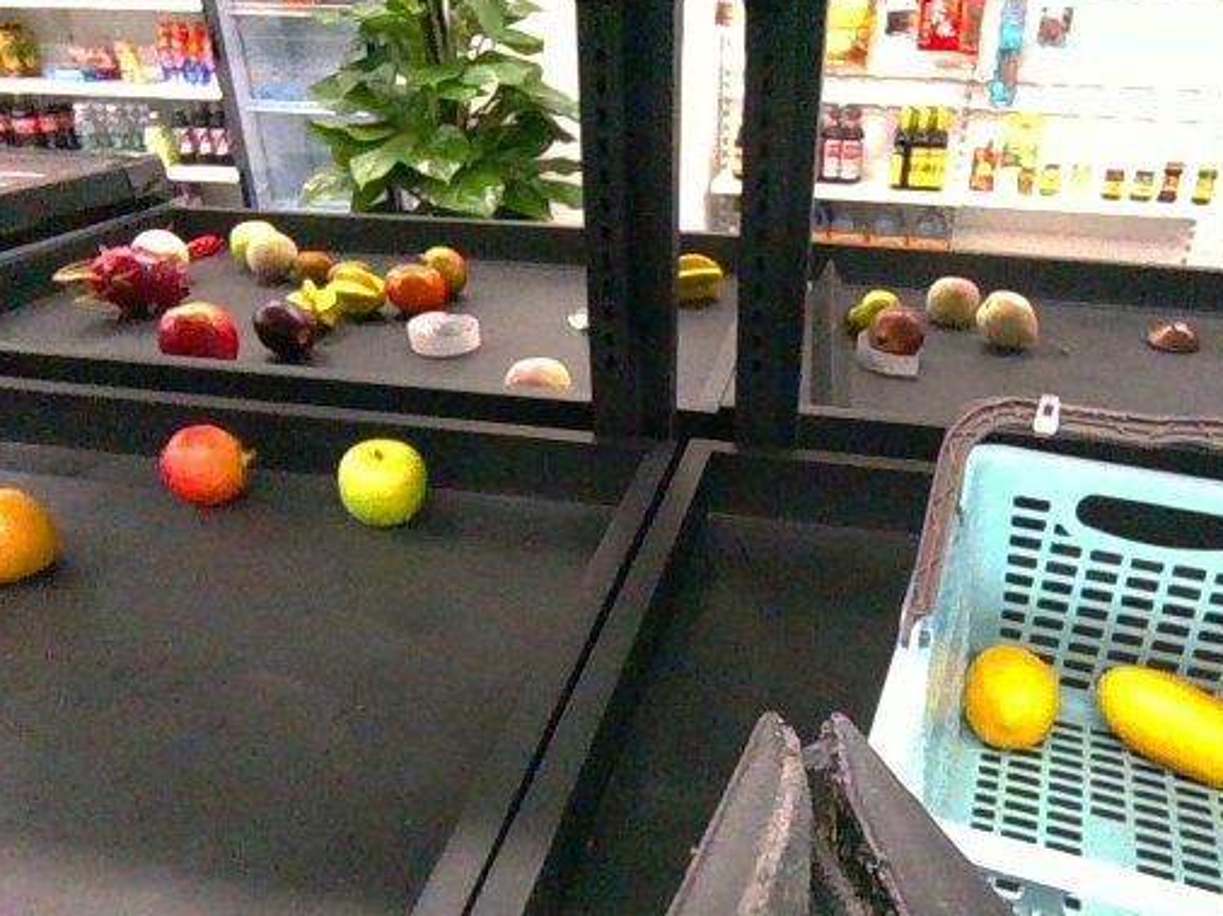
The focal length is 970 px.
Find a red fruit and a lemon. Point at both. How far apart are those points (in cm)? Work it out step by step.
Red fruit: at (206, 462), depth: about 94.4 cm
Lemon: at (1011, 685), depth: about 65.9 cm
Difference in the image plane: about 72.3 cm
Depth difference = 94.4 - 65.9 = 28.5 cm
Straight-line distance = sqrt(difference in the image plane^2 + depth difference^2) = sqrt(72.3^2 + 28.5^2) = 77.7 cm
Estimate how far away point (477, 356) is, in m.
1.337
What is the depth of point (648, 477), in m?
0.914
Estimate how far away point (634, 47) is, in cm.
80.2
